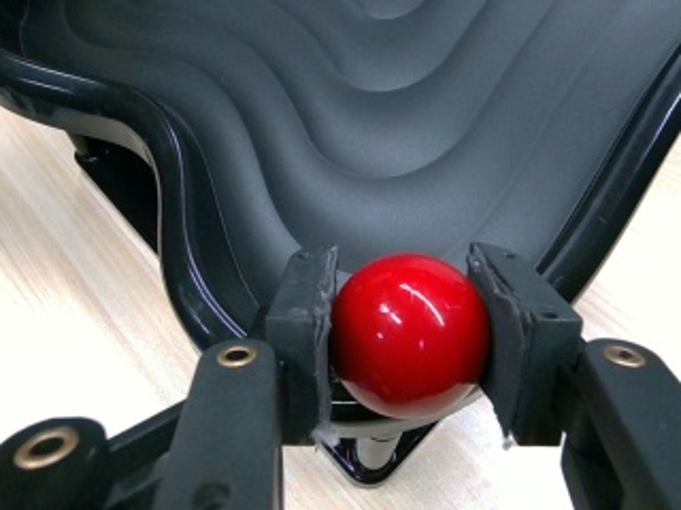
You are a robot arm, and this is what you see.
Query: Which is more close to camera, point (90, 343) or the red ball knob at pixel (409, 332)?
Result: The red ball knob at pixel (409, 332).
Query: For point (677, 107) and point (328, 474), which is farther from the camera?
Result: Point (328, 474).
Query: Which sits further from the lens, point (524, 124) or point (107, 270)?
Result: Point (107, 270).
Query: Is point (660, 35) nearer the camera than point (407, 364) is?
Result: No.
